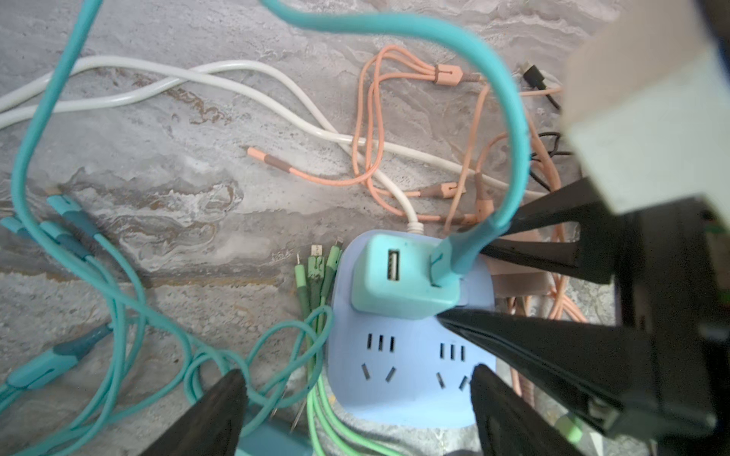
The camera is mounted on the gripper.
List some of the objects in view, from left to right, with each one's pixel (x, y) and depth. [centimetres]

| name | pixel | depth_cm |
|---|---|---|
| teal charging cable | [98, 414] | 13.8 |
| white power cord | [199, 74] | 18.9 |
| green charging cable | [300, 281] | 16.3 |
| green charging cable | [315, 269] | 16.8 |
| green charging cable | [318, 407] | 15.3 |
| teal usb charger | [391, 278] | 10.2 |
| white power cord | [415, 227] | 17.0 |
| blue power strip | [417, 373] | 13.9 |
| orange charging cable | [448, 75] | 22.4 |
| teal charging cable | [455, 255] | 8.7 |

